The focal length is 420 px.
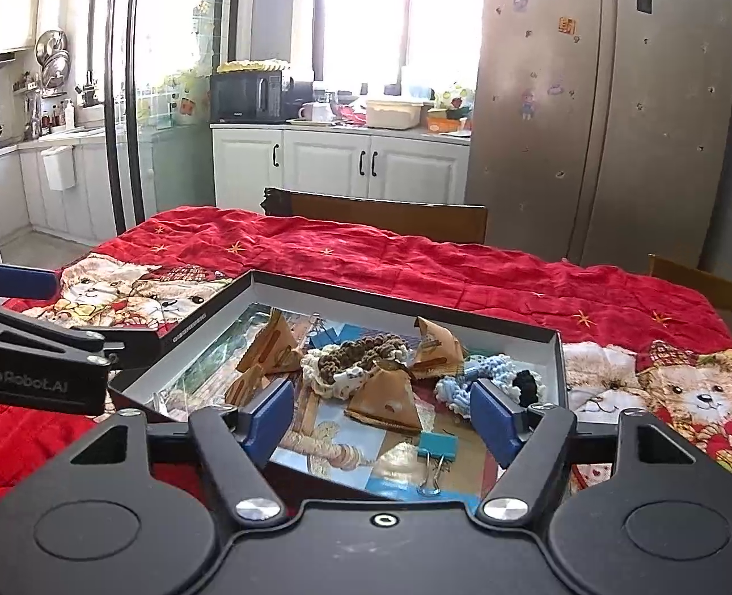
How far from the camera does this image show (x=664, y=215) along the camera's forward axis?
1.149 metres

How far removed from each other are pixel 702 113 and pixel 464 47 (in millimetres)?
1262

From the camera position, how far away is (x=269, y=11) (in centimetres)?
199.2

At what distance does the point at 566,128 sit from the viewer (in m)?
1.166

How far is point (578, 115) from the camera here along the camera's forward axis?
1133 millimetres

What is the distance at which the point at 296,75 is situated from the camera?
190.5cm

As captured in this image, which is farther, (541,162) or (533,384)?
(541,162)

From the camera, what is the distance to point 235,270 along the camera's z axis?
0.528 m

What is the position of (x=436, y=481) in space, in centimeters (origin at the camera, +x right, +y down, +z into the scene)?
(4.5, 12.1, 25.7)

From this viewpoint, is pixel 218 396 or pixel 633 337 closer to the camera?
pixel 218 396

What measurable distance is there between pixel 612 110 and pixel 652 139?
0.168 m

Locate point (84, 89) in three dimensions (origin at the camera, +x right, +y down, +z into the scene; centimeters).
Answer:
(-249.0, -177.8, 274.5)

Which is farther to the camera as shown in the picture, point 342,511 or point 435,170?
point 435,170

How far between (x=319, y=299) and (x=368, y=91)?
6.550 feet

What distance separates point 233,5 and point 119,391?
2.499 metres

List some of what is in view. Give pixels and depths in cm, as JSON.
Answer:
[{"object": "red bear-print quilt", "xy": [499, 278], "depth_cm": 53.0}, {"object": "shallow black tray", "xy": [561, 374], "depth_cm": 30.9}, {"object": "blue binder clip", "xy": [436, 446], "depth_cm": 27.5}]

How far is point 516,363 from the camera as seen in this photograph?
369 millimetres

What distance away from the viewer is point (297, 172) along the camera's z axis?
6.417 ft
